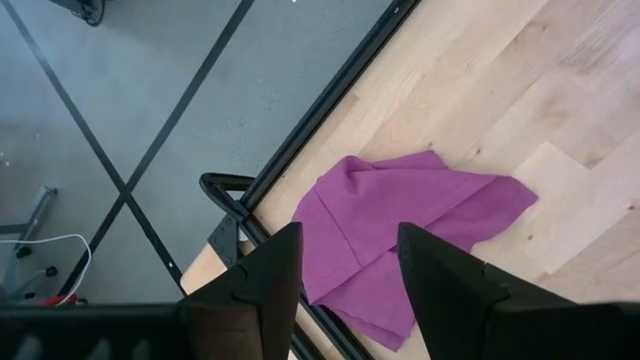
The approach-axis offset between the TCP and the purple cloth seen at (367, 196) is 24.0 cm.
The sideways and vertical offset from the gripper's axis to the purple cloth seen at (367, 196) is 3.9 cm to the right and 8.2 cm down.
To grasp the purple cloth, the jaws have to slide right.
